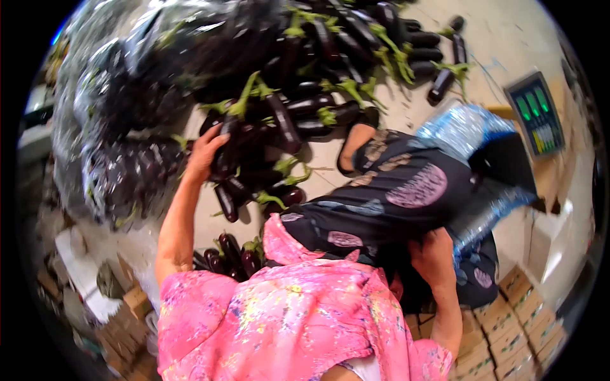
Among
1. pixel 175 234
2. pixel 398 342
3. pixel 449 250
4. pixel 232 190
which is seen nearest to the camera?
pixel 398 342

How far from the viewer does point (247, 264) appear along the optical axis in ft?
2.254

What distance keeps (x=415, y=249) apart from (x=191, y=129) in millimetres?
846

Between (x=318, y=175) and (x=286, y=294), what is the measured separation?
1.572 ft

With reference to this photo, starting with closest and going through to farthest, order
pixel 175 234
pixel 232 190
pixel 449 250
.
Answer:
pixel 449 250
pixel 175 234
pixel 232 190

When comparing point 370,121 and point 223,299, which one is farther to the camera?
point 370,121

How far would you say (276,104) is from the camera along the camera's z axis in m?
0.518

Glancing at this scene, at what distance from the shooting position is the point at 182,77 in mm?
376

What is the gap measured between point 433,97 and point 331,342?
27.65 inches

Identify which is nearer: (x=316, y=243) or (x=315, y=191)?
(x=316, y=243)

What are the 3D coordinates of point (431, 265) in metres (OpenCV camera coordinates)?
(0.199, 0.121, 0.264)

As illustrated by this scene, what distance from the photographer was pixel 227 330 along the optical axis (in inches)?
6.37

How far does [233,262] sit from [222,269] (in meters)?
0.064

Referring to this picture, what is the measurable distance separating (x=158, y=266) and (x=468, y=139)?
2.161 feet

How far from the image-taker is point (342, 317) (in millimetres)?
198

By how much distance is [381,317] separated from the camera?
0.769 feet

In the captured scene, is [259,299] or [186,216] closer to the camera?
[259,299]

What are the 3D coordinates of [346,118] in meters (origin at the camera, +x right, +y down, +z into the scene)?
(0.099, -0.213, 0.528)

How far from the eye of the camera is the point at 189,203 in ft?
1.127

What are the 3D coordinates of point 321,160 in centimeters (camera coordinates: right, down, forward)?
(3.2, -10.6, 63.5)

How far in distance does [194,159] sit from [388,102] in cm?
58.7

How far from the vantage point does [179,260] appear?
296 millimetres

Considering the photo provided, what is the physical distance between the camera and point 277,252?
1.185 feet
